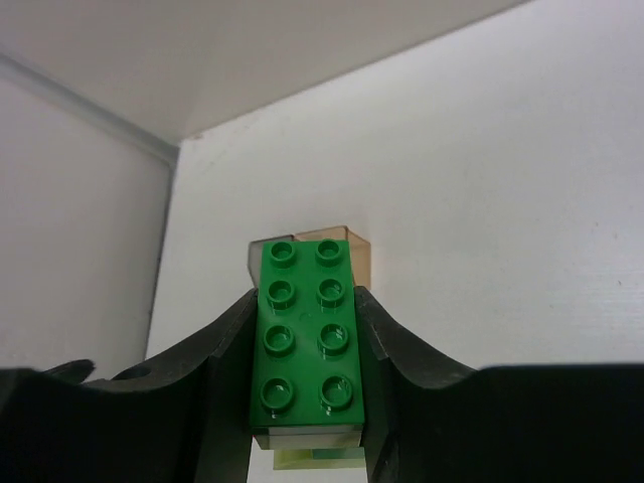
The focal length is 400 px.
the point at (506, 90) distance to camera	46.1 cm.
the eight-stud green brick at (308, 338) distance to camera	11.8 cm.
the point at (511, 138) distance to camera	44.4 cm.
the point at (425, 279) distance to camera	46.2 cm.
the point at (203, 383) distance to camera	7.3 cm.
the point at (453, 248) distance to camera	45.1 cm.
